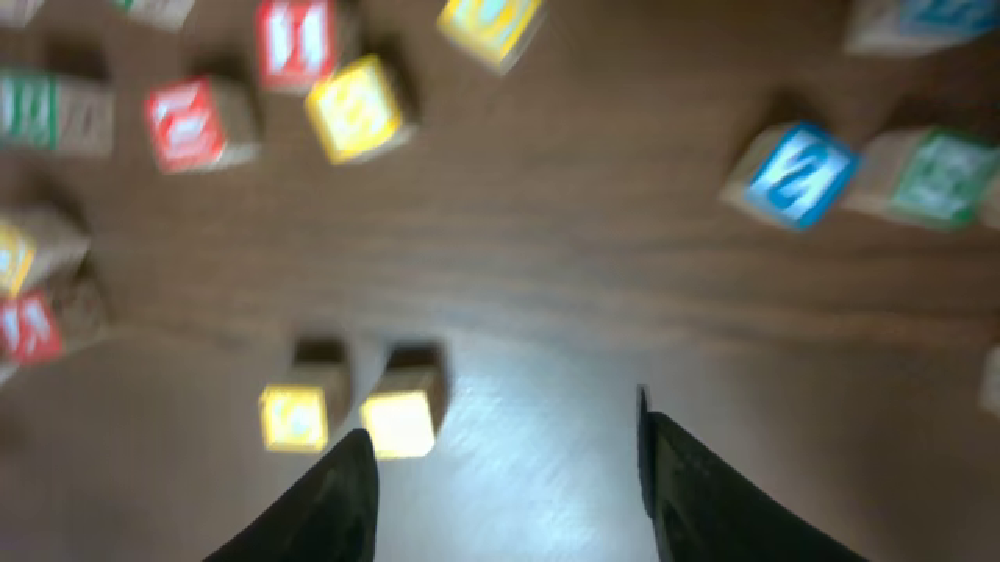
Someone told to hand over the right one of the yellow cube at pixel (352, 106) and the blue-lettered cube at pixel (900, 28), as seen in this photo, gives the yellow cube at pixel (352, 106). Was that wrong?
Yes
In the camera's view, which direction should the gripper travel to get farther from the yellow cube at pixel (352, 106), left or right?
Right
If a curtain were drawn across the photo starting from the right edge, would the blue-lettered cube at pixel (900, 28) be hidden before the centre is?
Yes
